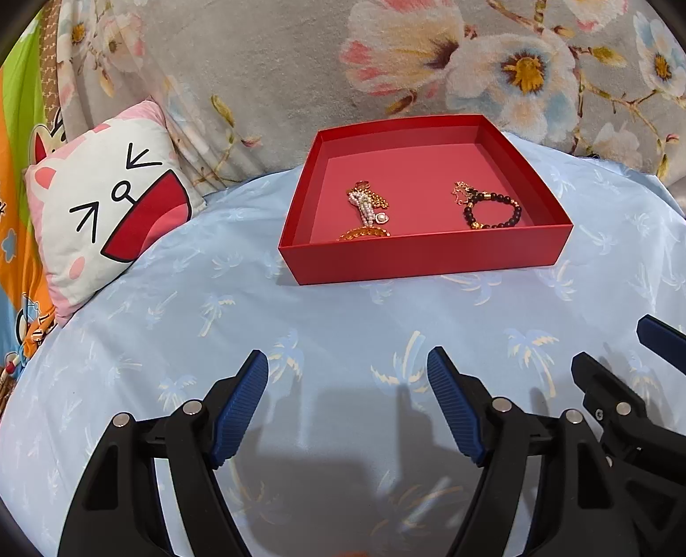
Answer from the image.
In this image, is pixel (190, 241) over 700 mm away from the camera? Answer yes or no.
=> no
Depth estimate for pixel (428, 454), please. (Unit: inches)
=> Somewhere near 4.5 in.
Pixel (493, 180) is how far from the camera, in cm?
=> It's about 27.5 cm away.
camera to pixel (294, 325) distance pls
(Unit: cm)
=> Depth: 20.3 cm.
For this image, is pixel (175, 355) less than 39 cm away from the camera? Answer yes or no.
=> yes
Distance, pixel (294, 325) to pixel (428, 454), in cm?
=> 13.3 cm or so.
